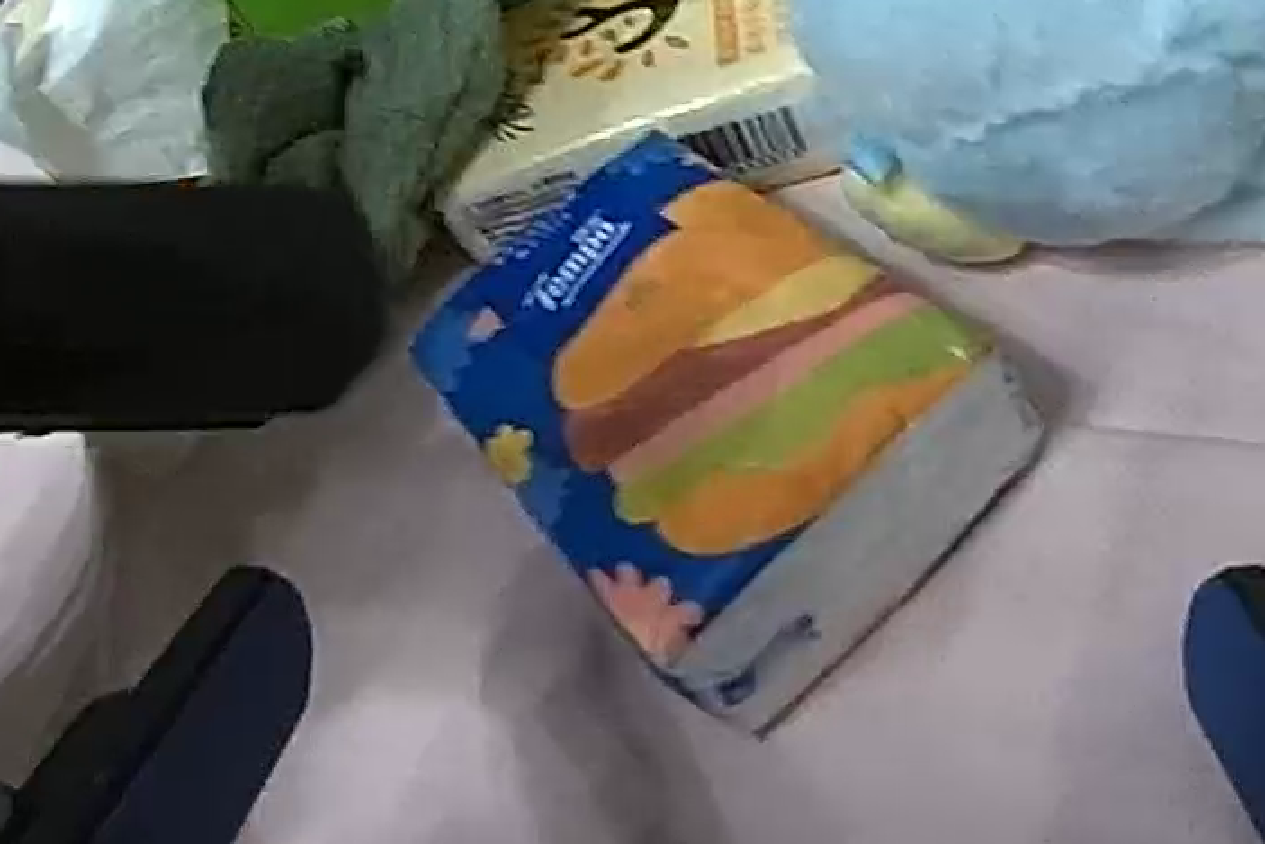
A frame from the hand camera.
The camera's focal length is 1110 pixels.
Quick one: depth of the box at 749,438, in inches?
Roughly 4.6 inches
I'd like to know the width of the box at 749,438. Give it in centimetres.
Roughly 4.8 centimetres
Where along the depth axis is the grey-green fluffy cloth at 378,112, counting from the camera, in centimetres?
Roughly 17.3 centimetres
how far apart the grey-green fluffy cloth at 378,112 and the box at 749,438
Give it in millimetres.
Roughly 94 millimetres
